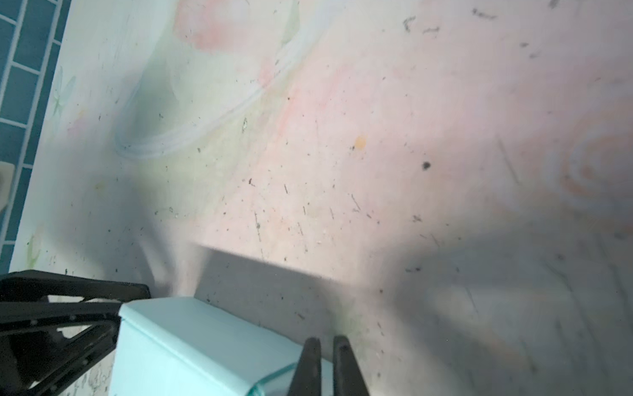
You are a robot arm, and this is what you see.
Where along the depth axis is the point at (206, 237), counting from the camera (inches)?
In camera coordinates, the point at (206, 237) has a depth of 7.5 inches.
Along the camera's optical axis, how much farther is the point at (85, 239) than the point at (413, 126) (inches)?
From the camera, the point at (85, 239) is more distant than the point at (413, 126) by 7.3 inches.
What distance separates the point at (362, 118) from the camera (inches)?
The distance between the camera and the point at (362, 118) comes out to 5.4 inches.
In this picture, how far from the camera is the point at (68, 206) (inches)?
The z-distance from the camera to the point at (68, 206) is 13.8 inches.
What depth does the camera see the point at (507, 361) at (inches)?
The point at (507, 361) has a depth from the camera of 3.7 inches.
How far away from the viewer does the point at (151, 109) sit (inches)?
The point at (151, 109) has a depth from the camera of 10.4 inches.
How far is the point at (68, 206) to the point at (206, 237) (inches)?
The actual distance between the point at (68, 206) and the point at (206, 237) is close to 10.9 inches.
